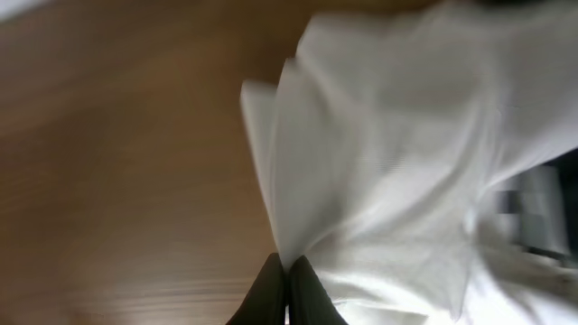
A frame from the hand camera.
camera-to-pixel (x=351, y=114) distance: 248 mm.
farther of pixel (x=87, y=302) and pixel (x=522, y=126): Pixel (x=87, y=302).
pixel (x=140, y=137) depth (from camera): 363 mm.
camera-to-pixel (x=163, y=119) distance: 355 mm.
